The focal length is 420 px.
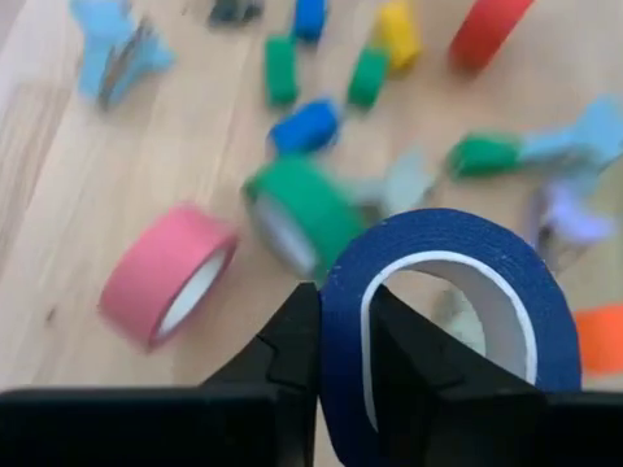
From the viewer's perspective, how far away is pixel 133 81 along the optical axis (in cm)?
24.4

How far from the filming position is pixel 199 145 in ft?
0.777

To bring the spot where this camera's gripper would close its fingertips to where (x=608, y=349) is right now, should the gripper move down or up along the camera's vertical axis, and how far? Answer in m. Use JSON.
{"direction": "down", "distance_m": 0.028}

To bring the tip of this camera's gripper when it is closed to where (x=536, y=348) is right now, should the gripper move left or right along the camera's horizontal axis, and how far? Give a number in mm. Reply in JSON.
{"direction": "right", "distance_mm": 45}

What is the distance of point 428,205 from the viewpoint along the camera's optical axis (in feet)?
0.787

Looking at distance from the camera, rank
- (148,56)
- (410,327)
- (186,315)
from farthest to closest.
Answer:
(148,56)
(186,315)
(410,327)

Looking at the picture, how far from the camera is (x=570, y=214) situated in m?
0.206

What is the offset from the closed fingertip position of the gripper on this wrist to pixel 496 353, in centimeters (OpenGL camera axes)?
(4.1, -1.4, -0.5)

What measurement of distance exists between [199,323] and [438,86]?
0.660ft

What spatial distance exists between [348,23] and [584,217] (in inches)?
7.15

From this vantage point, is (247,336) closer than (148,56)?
Yes

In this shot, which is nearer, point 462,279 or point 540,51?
point 462,279

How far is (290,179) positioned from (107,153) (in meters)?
0.119

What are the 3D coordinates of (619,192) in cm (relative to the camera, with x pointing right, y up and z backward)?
(18.7, 2.5, -25.6)

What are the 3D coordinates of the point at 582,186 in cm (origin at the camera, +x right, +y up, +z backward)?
(16.1, 2.8, -25.2)

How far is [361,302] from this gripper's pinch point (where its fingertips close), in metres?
0.012

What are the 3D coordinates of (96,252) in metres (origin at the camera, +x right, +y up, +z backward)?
(-0.110, -0.010, -0.213)

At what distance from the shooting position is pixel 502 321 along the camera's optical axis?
0.110 meters

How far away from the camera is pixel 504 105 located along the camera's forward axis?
26.7cm

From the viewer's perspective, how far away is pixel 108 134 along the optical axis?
23.3cm

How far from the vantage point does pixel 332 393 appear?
0.299 ft

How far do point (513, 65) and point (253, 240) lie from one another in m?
0.206

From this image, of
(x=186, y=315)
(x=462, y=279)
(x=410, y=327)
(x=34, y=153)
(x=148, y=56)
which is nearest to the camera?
(x=410, y=327)

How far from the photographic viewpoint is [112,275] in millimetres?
155

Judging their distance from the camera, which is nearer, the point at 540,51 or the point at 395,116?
the point at 395,116

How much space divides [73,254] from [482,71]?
266 mm

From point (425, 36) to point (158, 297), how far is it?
0.773 ft
